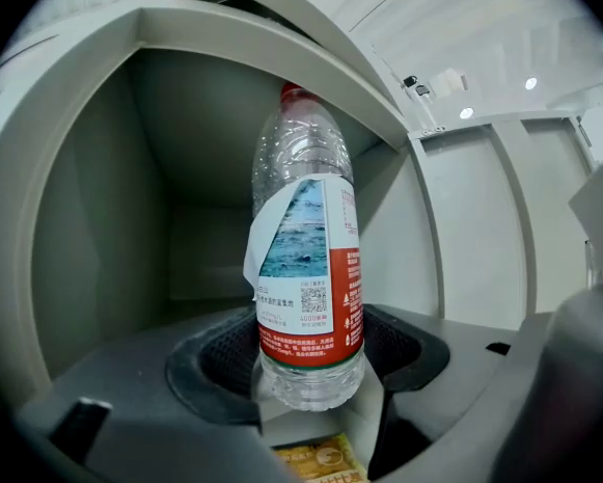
Which would the camera see as farther away: pixel (439, 123) or pixel (344, 268)? Format: JSON
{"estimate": "pixel (439, 123)"}
How far away from the viewer does pixel (226, 134) sit? [cm] Format: JSON
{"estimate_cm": 15.5}
Work out how far pixel (259, 331) is from the camera's viewpoint. [cm] Format: JSON
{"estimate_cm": 7.7}
Work out how far pixel (447, 199) is from the camera's viewpoint. [cm] Format: JSON
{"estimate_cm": 12.1}
Depth reading at pixel (426, 208)? [cm] Format: JSON
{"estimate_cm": 13.5}
